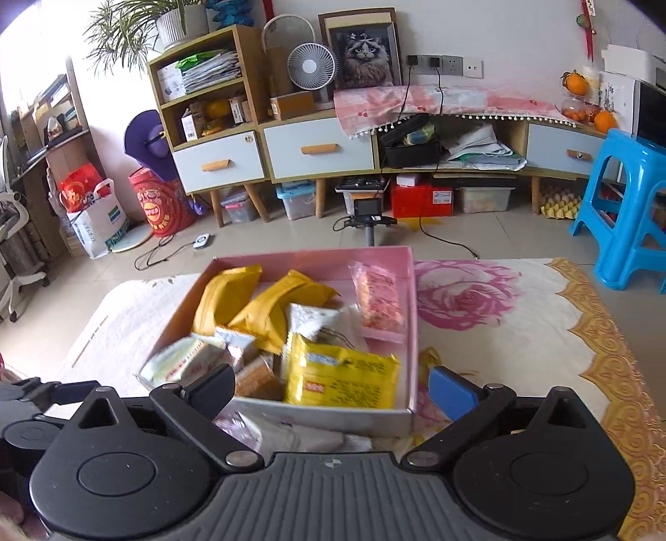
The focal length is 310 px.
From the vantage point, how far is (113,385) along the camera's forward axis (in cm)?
30.1

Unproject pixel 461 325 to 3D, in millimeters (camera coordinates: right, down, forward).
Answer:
(131, 32, 301)

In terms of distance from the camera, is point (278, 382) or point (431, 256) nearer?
point (278, 382)

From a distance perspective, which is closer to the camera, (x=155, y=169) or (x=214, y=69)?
(x=214, y=69)

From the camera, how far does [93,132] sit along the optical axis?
1196mm

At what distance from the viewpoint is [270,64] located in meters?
0.91

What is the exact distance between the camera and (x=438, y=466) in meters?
0.05

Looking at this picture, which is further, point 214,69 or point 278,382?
point 214,69

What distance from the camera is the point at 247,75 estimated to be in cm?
82.4

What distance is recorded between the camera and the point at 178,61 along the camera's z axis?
0.78 m

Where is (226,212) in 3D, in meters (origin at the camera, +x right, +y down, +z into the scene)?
(-0.482, -0.361, 1.286)

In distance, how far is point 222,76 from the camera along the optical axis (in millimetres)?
809

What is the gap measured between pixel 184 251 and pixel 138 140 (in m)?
0.55

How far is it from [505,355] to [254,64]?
114.2cm

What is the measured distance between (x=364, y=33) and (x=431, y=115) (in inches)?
17.36

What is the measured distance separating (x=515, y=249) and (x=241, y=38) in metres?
1.17

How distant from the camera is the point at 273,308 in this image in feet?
0.94
